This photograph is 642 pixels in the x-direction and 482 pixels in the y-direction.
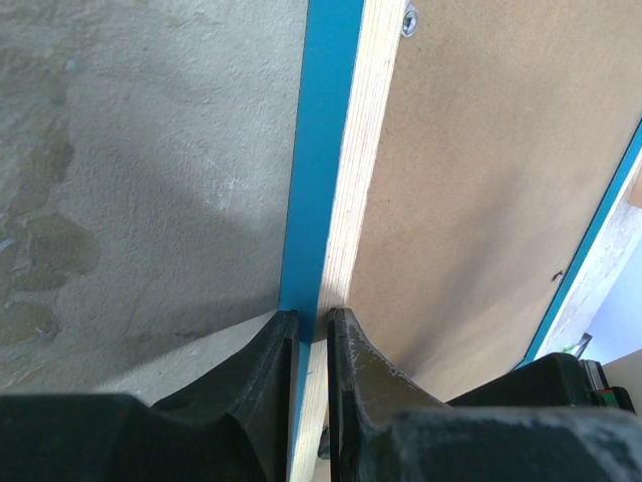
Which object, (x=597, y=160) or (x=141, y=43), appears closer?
(x=141, y=43)

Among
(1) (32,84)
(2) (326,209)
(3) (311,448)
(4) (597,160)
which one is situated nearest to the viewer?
(1) (32,84)

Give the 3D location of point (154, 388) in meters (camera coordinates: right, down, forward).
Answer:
(-0.052, 0.046, 0.135)

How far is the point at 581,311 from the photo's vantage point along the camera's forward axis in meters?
0.606

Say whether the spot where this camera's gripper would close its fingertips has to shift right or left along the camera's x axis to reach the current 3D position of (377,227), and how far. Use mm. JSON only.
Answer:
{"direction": "right", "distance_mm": 24}

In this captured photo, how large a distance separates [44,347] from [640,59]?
34.9 cm

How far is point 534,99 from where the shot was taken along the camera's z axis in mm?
201

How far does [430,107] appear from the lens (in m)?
0.154

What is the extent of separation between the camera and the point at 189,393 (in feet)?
0.256

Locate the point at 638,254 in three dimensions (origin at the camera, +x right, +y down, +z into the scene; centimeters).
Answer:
(52.8, 2.3, 68.9)

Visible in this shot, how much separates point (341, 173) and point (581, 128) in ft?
0.686

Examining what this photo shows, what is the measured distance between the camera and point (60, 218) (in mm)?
95

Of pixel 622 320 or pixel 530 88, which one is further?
pixel 622 320

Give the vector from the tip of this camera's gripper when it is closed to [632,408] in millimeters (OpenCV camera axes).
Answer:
(116, 35, 4)

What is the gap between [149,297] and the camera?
11.9 cm

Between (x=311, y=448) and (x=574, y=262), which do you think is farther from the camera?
(x=574, y=262)

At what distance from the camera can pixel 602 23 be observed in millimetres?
207

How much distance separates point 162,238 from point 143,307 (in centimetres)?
2.1

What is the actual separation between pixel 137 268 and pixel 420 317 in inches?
6.23

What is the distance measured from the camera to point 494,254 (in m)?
0.258

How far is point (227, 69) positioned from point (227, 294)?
0.067 metres

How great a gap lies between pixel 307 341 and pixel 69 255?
3.30 inches

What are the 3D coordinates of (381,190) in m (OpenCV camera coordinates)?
(0.022, -0.018, 0.157)

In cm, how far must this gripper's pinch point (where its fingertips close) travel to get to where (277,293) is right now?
1.6

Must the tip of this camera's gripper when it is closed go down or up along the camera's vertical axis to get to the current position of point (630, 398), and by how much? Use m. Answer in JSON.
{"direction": "down", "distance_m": 0.032}

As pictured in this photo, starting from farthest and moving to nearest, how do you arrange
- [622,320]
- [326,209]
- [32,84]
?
[622,320] > [326,209] > [32,84]

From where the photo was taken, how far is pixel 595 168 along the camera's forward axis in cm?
31.4
